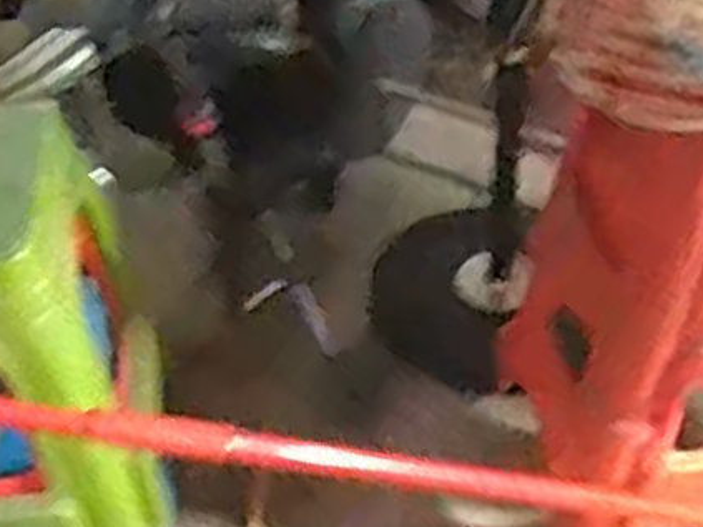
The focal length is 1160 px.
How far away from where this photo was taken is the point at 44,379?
1181 mm

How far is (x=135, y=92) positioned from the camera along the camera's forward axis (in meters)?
1.59

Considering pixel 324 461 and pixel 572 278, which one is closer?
pixel 324 461

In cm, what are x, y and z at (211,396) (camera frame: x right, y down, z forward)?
(-21.5, 20.4, 177.5)

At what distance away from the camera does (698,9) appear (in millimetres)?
1162

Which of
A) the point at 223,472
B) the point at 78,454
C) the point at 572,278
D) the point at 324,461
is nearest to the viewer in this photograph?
the point at 324,461

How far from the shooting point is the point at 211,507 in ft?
5.74

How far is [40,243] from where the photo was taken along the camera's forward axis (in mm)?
1149

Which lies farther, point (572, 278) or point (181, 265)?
point (181, 265)

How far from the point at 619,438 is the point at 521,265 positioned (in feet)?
1.43

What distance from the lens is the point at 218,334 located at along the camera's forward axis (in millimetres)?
1740

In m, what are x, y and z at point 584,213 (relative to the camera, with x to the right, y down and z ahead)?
(0.270, -0.059, 1.388)

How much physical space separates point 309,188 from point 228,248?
407 mm

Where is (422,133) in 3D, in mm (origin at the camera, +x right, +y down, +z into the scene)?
(131, -242, 2179)

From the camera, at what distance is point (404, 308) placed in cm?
210.6

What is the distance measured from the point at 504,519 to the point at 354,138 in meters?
0.80

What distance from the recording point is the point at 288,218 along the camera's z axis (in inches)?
80.46

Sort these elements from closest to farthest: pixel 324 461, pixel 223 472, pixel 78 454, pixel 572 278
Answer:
pixel 324 461 < pixel 78 454 < pixel 572 278 < pixel 223 472

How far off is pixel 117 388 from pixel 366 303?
0.84m

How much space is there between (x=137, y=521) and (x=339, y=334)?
2.722 ft

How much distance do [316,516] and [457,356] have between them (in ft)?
2.06

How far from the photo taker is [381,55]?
6.729 feet
